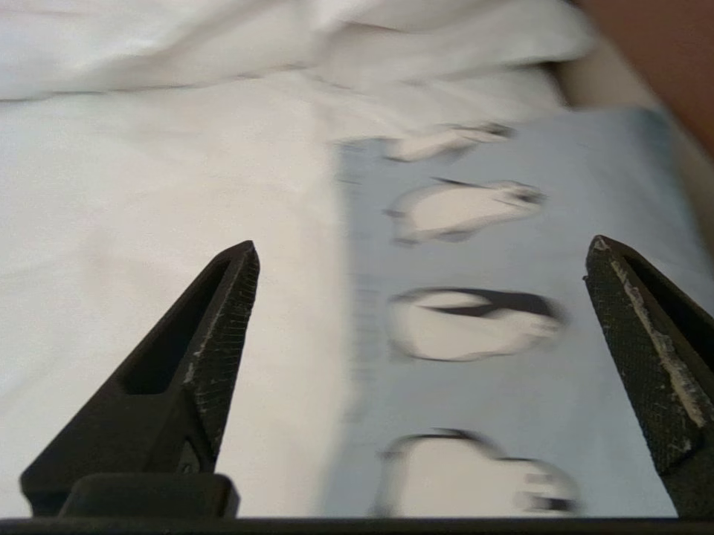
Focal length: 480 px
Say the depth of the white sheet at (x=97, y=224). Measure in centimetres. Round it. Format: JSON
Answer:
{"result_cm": 68}
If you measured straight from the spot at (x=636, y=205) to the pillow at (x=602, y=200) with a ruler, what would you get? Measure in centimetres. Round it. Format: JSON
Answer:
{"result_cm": 4}
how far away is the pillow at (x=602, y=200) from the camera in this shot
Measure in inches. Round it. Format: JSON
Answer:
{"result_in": 15}
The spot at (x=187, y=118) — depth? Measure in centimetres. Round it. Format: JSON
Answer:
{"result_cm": 84}
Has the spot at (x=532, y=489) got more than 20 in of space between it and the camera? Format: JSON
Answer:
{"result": false}
